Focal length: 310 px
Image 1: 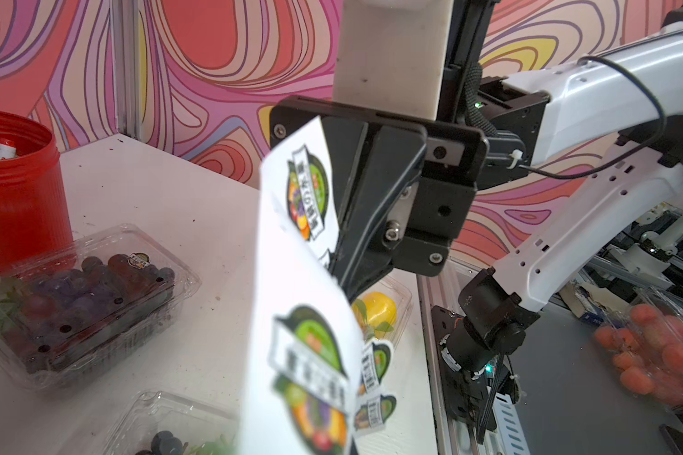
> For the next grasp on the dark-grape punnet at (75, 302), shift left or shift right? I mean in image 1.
left
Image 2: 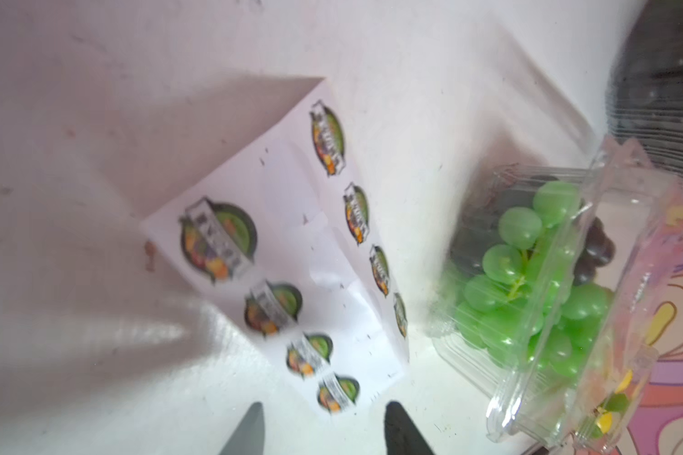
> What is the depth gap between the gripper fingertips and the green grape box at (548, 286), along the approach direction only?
approximately 51 mm
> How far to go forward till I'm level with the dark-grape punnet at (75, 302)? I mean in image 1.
approximately 172 mm
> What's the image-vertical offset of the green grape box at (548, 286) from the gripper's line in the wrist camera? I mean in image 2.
up: 12 mm
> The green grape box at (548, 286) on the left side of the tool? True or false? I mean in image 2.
false
